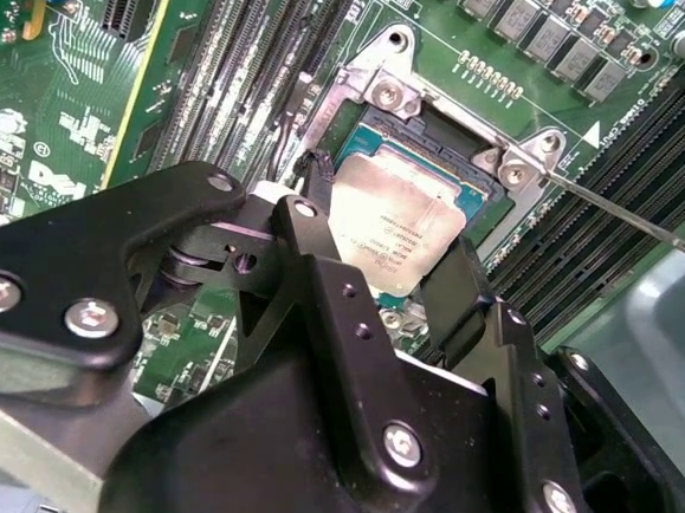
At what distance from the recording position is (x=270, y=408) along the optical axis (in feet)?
0.221

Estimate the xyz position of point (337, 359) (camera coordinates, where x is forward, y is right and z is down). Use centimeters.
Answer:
(7.3, -0.1, 1.6)

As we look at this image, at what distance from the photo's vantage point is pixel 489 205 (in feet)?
0.501

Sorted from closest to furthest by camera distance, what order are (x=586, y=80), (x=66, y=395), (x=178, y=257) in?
1. (x=66, y=395)
2. (x=178, y=257)
3. (x=586, y=80)

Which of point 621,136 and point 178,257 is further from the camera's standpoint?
point 621,136

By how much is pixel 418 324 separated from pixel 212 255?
0.100 meters

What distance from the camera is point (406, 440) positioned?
0.065 meters

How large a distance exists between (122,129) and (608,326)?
0.569ft

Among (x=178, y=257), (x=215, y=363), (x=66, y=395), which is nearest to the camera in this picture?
(x=66, y=395)

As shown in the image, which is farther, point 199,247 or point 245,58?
point 245,58

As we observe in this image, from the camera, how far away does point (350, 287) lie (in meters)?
0.089

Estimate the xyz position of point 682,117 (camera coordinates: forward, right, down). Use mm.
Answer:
(135, 100, -41)

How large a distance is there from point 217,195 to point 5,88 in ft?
0.310

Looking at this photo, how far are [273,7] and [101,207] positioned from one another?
2.99 inches

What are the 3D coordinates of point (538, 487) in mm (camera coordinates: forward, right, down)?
(71, 30, 35)

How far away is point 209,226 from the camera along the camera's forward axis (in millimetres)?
103

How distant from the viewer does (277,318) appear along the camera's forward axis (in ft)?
0.316

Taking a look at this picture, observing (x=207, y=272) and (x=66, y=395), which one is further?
(x=207, y=272)

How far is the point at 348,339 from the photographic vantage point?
77 millimetres

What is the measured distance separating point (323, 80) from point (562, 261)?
10.2 centimetres

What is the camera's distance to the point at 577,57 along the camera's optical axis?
12.4 centimetres

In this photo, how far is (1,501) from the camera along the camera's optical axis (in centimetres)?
21.8

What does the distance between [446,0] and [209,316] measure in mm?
142
